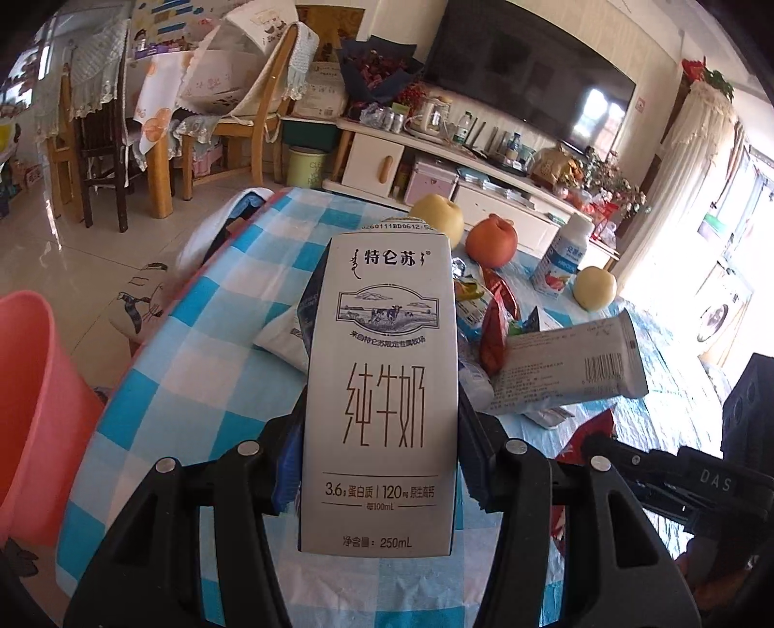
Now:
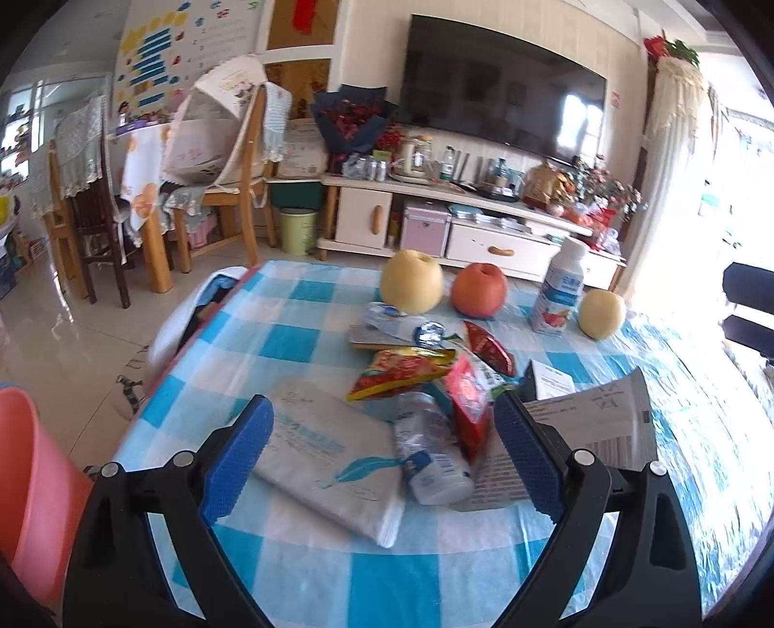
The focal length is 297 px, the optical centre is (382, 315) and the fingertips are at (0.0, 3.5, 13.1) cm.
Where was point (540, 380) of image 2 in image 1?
[542, 323]
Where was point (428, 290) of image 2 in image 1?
[452, 232]
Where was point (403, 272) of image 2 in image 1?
[433, 213]
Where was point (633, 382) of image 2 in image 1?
[622, 321]
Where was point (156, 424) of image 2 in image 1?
[189, 323]
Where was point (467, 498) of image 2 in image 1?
[488, 404]
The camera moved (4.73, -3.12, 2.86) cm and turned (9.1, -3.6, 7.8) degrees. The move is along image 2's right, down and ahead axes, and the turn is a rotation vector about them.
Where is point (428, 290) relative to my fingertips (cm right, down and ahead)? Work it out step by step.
In image 1: (452, 232)
Lens distortion: small
Without the rotation = (452, 232) rotated by (-9.1, 3.6, -7.8) degrees = (461, 270)
Shift in x = 461 - 428 = 33 px
Pixels from centre = 461 - 382 = 79 px
Depth = (focal length · move right - pixels from centre · move ahead) / shift = (297 · 4.73 - 79 · 2.86) / 33 = (1404.81 - 225.94) / 33 = 1178.87 / 33 = 35.7 cm
Right of the camera = (x - centre x) · depth / focal length = (428 - 382) · 35.7 / 297 = 5.5 cm
Down from the camera = (y - centre y) · depth / focal length = (290 - 315) · 35.7 / 297 = -3.0 cm
Offset = (right, down, depth) - fingertips = (5.5, -3.0, 35.7) - (0.0, 3.5, 13.1) = (5.5, -6.5, 22.6) cm
Is that point where the fingertips would close? no
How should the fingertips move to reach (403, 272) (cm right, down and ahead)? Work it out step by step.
In image 1: (433, 213)
Lens distortion: small
Without the rotation = (433, 213) rotated by (-9.1, 3.6, -7.8) degrees = (439, 256)
Shift in x = 439 - 403 = 36 px
Pixels from centre = 439 - 382 = 57 px
Depth = (focal length · move right - pixels from centre · move ahead) / shift = (297 · 4.73 - 57 · 2.86) / 36 = (1404.81 - 163.02) / 36 = 1241.79 / 36 = 34.5 cm
Right of the camera = (x - centre x) · depth / focal length = (403 - 382) · 34.5 / 297 = 2.4 cm
Down from the camera = (y - centre y) · depth / focal length = (272 - 315) · 34.5 / 297 = -5.0 cm
Offset = (right, down, depth) - fingertips = (2.4, -5.0, 34.5) - (0.0, 3.5, 13.1) = (2.4, -8.5, 21.4) cm
Is that point where the fingertips would close? no
